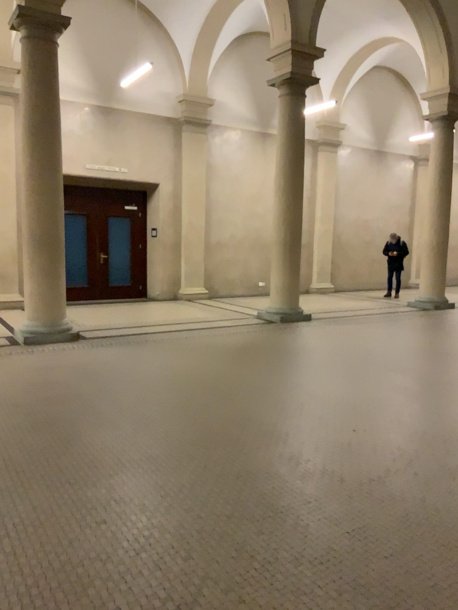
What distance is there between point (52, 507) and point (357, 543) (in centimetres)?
153

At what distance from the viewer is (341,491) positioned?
2854 mm

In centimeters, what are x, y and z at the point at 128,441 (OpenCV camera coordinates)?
(-68, 98, 348)

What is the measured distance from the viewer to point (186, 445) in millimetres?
3424

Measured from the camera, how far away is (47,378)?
4922mm

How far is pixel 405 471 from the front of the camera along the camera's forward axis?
312 cm

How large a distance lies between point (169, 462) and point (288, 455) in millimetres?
772

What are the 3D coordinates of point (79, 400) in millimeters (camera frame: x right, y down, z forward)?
(-1263, 864, 4301)

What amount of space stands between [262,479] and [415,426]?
1.49 m

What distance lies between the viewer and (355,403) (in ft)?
14.2

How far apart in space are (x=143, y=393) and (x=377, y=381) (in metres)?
2.22

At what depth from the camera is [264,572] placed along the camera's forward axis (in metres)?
2.15

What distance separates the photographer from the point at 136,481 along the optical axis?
2910 millimetres

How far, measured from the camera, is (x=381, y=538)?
2410 millimetres

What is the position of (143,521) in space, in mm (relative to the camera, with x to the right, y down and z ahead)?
(-417, 1100, 2498)

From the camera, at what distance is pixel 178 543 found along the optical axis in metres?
2.33
